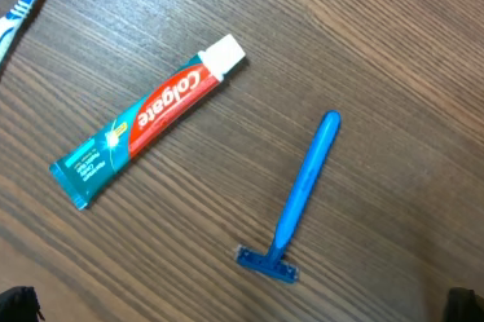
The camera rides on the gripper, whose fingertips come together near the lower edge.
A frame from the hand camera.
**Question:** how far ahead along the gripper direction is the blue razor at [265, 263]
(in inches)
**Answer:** around 5.6 inches

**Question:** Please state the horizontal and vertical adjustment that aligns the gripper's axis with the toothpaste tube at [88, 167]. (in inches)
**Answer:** 3.8 inches left, then 1.9 inches down

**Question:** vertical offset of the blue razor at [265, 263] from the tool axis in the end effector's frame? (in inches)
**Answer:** 4.1 inches down

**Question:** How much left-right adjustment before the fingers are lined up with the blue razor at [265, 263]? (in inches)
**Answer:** 0.6 inches right

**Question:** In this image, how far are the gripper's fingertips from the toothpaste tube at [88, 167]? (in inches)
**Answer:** around 7.6 inches

